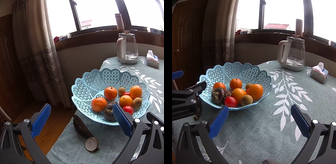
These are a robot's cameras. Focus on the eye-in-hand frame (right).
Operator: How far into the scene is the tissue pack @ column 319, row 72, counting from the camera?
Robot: 288 mm
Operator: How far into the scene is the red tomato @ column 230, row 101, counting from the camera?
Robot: 161 mm
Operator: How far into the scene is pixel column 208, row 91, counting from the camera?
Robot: 200 mm
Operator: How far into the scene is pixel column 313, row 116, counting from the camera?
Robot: 150 mm
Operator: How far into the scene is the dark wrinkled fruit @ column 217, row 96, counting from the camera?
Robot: 164 mm
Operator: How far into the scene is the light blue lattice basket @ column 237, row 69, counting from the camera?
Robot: 301 mm
